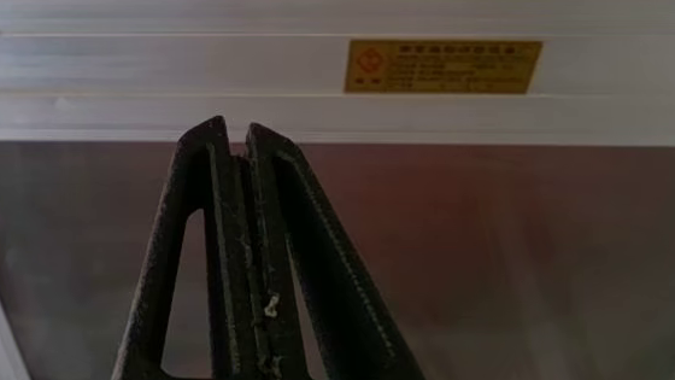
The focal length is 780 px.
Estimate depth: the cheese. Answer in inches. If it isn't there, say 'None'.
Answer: None
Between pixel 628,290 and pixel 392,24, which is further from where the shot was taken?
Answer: pixel 628,290
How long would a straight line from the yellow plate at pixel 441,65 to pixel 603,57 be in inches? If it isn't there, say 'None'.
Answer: 2.9
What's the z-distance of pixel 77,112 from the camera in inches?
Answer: 15.8
